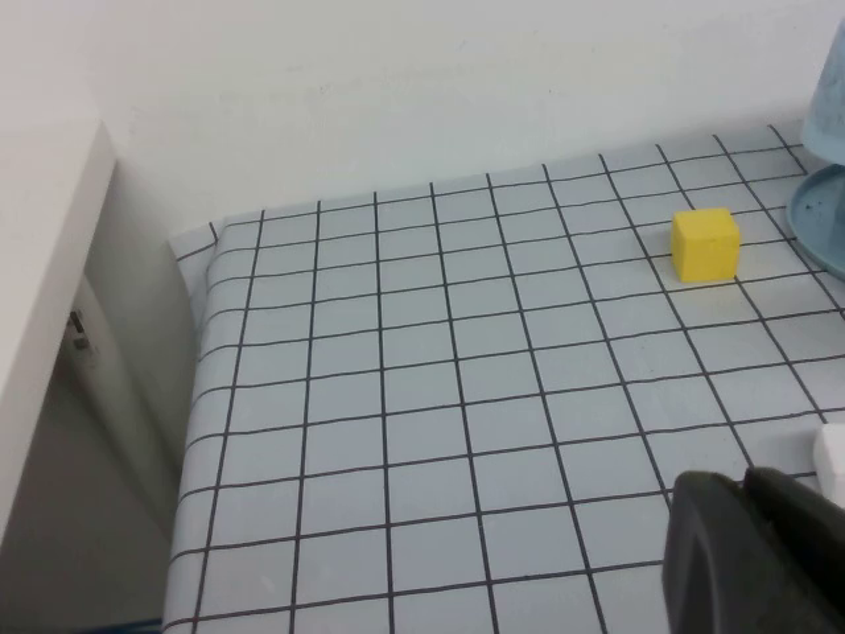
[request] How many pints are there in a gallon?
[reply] There are 8 pints in a gallon.
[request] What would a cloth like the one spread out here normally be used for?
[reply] Covering a table
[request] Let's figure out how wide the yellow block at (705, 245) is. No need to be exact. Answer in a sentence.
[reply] In reality, the yellow block at (705, 245) is 5 cm wide.
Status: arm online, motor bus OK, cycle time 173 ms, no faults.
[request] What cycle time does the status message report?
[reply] The reported cycle time is 173 ms.
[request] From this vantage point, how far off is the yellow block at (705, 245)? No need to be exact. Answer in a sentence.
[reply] By my estimate, the yellow block at (705, 245) is 56 cm from the camera.
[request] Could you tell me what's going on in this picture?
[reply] A dark gripper reaches over a white surface with a black grid pattern, with a yellow block on it and light blue and white items partly in view at the right.
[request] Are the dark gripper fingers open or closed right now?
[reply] The gripper looks closed, with its fingertips together.
